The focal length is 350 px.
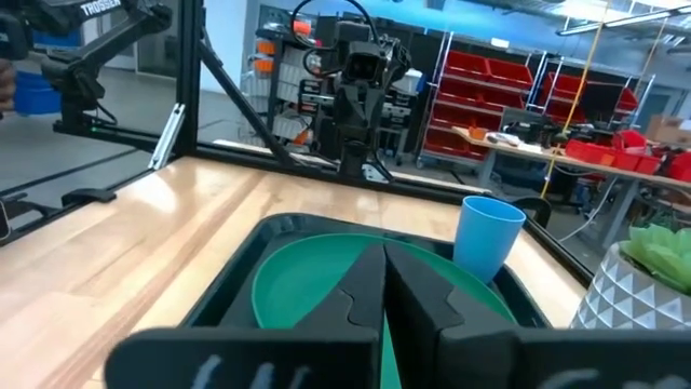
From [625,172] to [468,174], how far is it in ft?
5.897

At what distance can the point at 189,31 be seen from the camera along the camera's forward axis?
2.181 ft

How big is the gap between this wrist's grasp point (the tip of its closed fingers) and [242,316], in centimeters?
25.4

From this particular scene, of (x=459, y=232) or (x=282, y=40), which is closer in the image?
(x=459, y=232)

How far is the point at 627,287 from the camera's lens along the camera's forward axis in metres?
0.278

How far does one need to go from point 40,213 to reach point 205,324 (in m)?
0.298

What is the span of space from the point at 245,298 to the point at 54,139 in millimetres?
3917

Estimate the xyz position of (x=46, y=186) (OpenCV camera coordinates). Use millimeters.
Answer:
(-2054, -63, 2362)

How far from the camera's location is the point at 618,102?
339.7 cm

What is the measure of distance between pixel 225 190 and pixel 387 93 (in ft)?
1.038

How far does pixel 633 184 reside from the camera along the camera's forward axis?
2.633 metres

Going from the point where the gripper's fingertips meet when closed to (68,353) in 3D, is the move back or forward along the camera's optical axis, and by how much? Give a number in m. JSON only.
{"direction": "forward", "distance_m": 0.145}

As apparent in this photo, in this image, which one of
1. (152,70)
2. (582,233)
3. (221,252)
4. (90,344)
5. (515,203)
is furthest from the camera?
(152,70)

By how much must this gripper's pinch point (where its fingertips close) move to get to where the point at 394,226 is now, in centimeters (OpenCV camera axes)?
(6.9, 3.3, 47.7)

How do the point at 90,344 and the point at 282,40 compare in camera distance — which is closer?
the point at 90,344

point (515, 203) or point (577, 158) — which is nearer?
point (515, 203)

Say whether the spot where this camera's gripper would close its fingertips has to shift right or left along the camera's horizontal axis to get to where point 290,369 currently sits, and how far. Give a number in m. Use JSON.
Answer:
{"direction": "left", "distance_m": 0.016}

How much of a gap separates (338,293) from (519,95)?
4.182 m

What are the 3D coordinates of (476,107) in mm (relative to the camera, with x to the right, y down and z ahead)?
(1370, -933, 3689)

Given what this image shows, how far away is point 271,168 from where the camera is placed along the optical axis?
74.1 centimetres

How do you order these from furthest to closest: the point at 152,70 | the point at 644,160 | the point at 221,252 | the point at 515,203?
the point at 152,70 > the point at 644,160 > the point at 515,203 > the point at 221,252

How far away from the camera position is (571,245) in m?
2.848

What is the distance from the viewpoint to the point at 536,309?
384mm

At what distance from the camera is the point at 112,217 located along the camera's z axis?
44.9cm

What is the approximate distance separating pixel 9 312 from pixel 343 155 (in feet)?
1.828

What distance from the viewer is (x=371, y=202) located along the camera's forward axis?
674 mm

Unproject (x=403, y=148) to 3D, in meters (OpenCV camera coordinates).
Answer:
(0.651, -0.548, 4.068)
